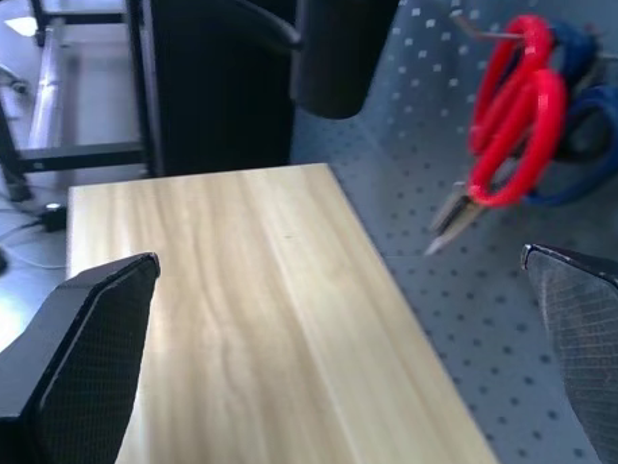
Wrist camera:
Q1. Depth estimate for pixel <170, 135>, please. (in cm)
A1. 84.7

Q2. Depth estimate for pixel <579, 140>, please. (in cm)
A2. 24.5

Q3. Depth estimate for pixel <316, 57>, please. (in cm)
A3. 36.3

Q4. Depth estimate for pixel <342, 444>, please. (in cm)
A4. 37.7

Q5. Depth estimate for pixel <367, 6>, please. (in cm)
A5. 32.9

